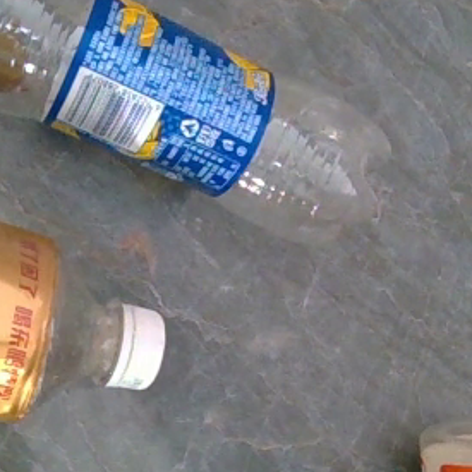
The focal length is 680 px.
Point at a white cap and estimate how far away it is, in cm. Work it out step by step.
Pixel: (143, 326)
Edges: (131, 388), (146, 310)
Span in the image = √((146 - 131)² + (388 - 310)²) = 79 px
Physical span ≈ 2.8 cm
Distance = focal length × physical span / span in the image = 680 × 2.8 / 79 = 24.1 cm
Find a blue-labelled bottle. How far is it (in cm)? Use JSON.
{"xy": [6, 24], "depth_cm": 23.3}
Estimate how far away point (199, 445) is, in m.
0.289
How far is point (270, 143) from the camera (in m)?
0.261
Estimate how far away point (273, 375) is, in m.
0.310
